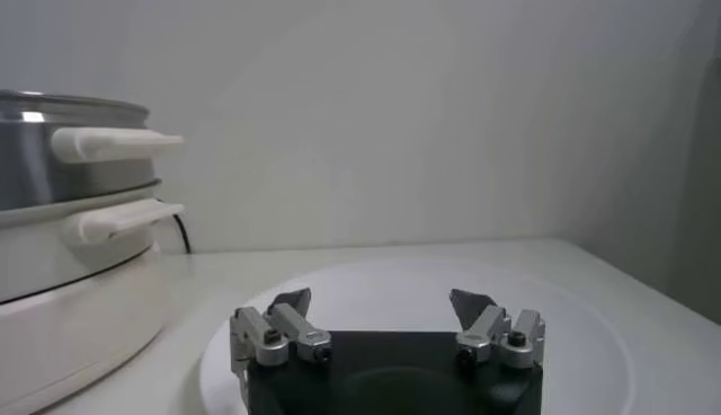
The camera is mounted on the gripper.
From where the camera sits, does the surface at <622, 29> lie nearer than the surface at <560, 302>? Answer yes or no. no
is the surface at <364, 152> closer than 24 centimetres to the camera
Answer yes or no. no
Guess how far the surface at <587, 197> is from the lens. around 59.9 centimetres
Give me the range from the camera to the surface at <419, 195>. around 60.6 centimetres
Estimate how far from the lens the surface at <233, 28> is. around 57.5 centimetres
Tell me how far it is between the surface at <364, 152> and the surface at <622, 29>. around 42.6 centimetres
